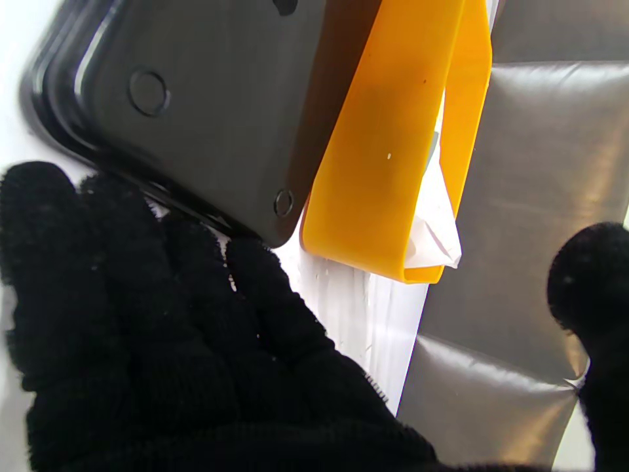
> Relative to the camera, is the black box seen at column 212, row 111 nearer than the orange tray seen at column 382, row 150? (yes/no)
Yes
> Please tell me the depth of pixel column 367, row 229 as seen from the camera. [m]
0.186 metres
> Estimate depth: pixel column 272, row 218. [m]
0.163 metres
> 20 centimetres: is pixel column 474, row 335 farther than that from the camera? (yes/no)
Yes
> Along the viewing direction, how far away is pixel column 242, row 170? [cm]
13.9 centimetres
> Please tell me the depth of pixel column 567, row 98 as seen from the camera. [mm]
479 millimetres
